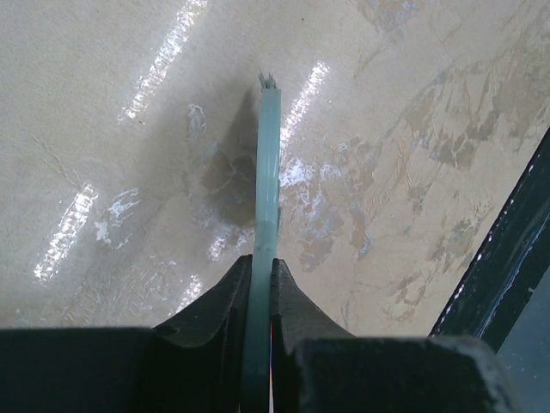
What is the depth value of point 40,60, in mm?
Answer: I'd say 205 millimeters.
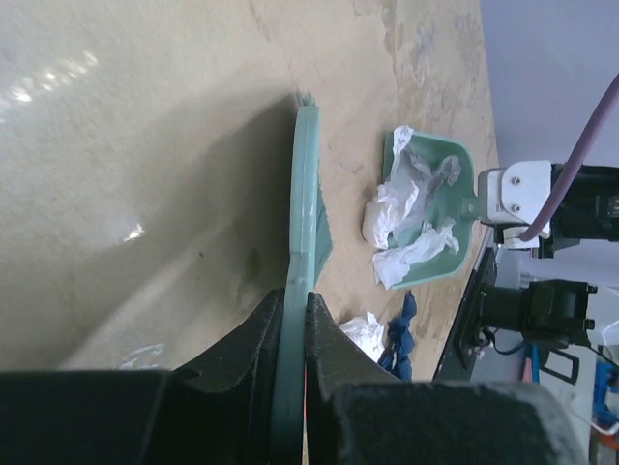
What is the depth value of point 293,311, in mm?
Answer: I'd say 122 millimeters.
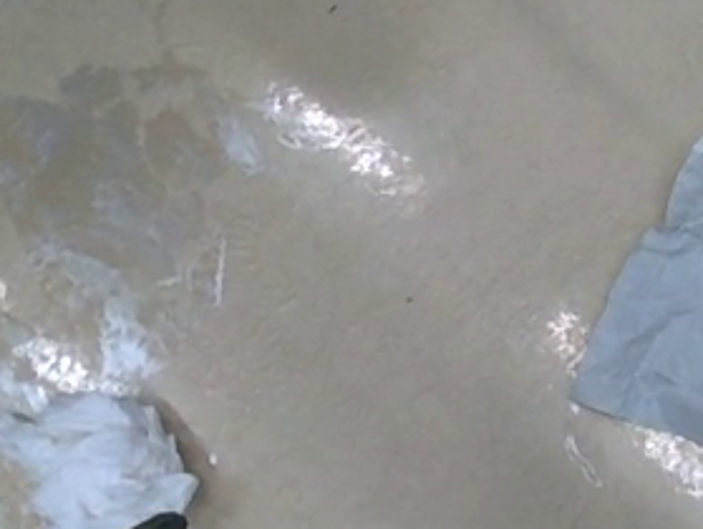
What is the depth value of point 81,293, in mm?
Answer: I'd say 322 millimeters.
